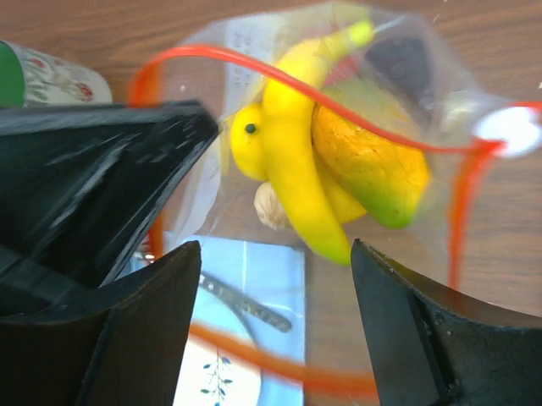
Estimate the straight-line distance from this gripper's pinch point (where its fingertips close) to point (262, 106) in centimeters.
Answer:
11.7

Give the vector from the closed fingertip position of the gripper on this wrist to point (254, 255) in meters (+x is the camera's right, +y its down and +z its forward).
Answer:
(-0.025, 0.035, 0.230)

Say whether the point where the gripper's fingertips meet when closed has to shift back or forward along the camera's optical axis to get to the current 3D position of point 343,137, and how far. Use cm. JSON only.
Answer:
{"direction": "forward", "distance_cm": 6.4}

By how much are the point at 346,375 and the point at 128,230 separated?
324mm

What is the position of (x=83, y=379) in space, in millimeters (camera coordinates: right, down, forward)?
(-37, 33, 63)

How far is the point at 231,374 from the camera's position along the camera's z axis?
0.399 metres

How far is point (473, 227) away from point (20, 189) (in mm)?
327

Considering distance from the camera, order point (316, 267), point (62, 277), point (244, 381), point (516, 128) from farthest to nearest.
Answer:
point (244, 381) > point (316, 267) > point (516, 128) > point (62, 277)

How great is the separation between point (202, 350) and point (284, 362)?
105 mm

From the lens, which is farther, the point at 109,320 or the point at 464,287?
the point at 464,287

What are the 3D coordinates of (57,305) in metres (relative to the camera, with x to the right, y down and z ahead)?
(-0.066, 0.029, 0.098)

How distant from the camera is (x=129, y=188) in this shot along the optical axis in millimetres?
114

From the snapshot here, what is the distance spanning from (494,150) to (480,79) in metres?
0.063

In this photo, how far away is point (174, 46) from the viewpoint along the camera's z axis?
0.390 metres

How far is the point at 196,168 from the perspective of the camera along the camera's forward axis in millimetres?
395

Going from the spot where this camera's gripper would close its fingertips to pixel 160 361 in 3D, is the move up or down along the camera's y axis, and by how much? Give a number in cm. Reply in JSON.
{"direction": "down", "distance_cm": 2.8}

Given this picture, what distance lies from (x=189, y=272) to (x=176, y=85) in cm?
32.7

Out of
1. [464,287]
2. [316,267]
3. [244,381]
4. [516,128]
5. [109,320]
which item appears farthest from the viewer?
[244,381]

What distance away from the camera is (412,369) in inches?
3.22

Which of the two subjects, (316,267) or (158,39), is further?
(158,39)

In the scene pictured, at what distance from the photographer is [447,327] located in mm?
65

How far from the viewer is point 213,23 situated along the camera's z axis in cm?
37.0

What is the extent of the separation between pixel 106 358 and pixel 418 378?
0.070 meters

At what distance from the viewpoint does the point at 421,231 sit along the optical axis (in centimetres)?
31.7

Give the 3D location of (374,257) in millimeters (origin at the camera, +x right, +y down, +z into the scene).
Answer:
(35, 18, 119)

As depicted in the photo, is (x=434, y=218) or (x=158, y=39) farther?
(x=158, y=39)

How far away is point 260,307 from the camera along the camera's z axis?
37.7 centimetres
